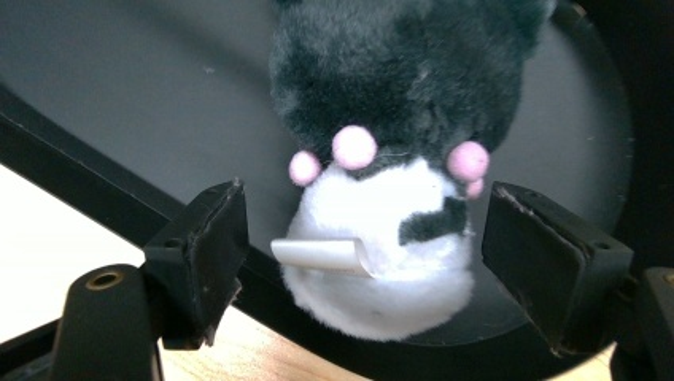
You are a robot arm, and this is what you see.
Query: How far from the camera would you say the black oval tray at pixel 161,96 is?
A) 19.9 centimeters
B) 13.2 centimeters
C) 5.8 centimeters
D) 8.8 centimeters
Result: B) 13.2 centimeters
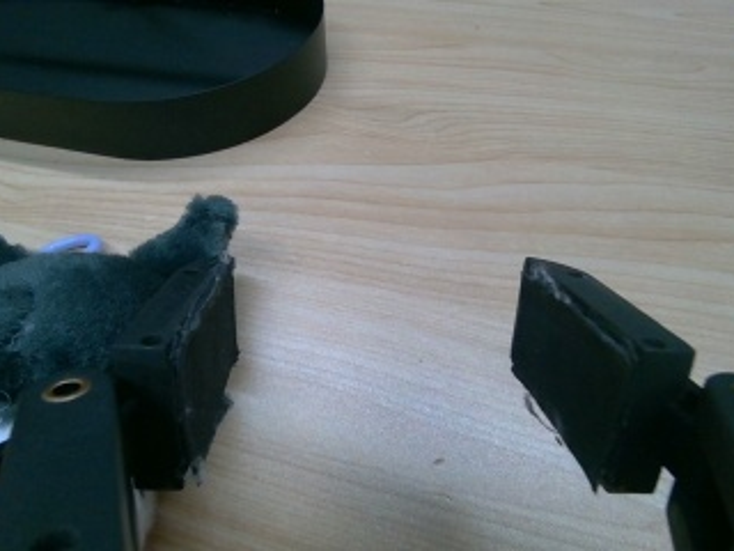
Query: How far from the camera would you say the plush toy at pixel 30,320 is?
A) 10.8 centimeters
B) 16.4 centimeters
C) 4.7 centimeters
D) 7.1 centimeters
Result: A) 10.8 centimeters
